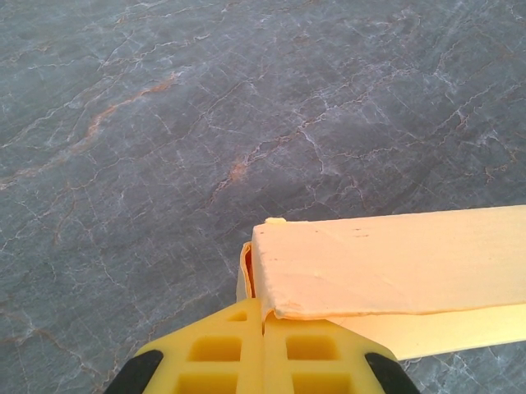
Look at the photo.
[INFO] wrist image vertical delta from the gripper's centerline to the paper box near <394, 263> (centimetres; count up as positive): 1.5
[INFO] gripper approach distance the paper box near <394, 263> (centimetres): 0.7
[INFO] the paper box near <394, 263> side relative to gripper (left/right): right
